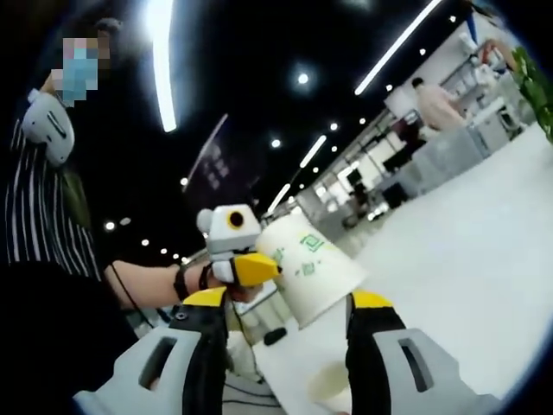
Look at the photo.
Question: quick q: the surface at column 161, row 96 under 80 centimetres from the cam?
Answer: no

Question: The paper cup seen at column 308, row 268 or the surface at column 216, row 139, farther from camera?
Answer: the surface at column 216, row 139

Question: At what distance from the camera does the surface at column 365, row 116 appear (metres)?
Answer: roughly 4.371 metres

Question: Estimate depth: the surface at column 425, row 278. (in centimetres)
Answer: roughly 33.6 centimetres

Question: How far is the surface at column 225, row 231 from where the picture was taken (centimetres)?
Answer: roughly 23.6 centimetres

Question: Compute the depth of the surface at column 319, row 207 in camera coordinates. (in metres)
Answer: roughly 5.450 metres

